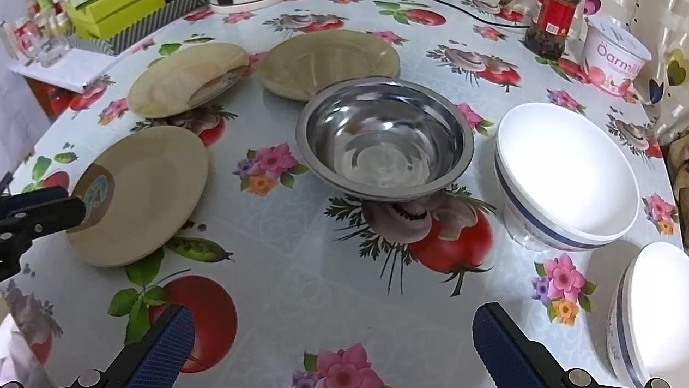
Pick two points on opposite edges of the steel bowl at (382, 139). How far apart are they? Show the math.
Real size ~ 12.7 cm
Edge pixels: (297, 125), (472, 155)
Apparent size = sqrt((472 - 297)**2 + (155 - 125)**2) = 178 px
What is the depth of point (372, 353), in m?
0.183
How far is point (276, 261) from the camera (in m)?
0.220
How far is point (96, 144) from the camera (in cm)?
30.7
